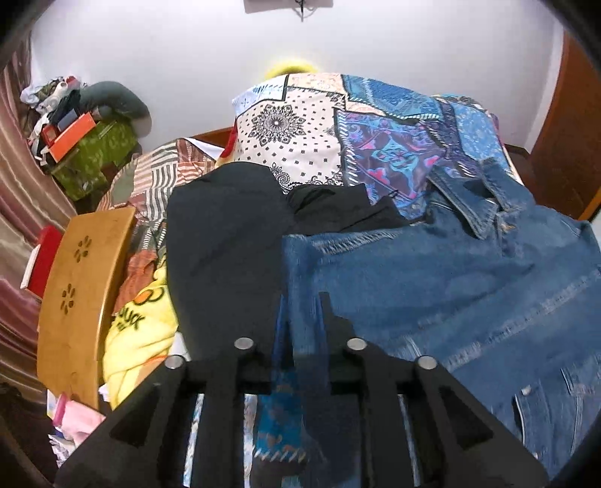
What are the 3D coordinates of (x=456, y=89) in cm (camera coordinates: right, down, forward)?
(98.6, -98.9, 98.7)

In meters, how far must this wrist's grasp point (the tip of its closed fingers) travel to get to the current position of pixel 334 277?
0.06

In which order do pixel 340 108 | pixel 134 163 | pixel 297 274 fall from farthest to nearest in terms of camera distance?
pixel 134 163 > pixel 340 108 > pixel 297 274

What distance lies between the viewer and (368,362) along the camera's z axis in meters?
0.07

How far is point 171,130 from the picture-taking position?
1.13m

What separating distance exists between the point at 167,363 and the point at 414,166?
1.190 ft

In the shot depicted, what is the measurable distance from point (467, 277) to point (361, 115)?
0.37m

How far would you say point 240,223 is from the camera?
0.24 metres

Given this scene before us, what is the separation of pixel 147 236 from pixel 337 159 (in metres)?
0.48

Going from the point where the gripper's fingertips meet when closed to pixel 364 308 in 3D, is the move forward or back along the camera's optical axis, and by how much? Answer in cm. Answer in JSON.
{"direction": "forward", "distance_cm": 4.2}

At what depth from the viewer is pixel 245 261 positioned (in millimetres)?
206

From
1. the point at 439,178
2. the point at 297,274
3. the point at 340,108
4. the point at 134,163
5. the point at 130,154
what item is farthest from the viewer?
the point at 130,154

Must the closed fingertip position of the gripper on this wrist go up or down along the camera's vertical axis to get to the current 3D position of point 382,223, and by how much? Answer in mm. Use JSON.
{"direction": "up", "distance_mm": 60}

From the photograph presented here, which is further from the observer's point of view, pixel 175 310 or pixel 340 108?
pixel 340 108

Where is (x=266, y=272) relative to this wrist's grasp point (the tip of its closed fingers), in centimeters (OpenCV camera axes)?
(-3.1, -1.0, 6.7)

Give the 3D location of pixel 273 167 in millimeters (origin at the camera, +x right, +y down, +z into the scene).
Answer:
(-44, -117, 340)

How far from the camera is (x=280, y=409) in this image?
19.9cm

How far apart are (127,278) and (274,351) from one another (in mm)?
490

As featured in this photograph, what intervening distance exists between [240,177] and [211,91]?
1.10 metres

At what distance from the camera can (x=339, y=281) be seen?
0.18 meters

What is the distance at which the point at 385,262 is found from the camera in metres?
0.19

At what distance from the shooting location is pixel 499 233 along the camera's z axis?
0.20m

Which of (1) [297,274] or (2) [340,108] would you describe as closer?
(1) [297,274]

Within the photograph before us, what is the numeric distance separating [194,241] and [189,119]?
1272 millimetres

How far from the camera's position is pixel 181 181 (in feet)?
1.98

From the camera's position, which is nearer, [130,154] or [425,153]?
[425,153]

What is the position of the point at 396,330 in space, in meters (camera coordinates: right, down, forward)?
(0.077, 0.071, 0.171)
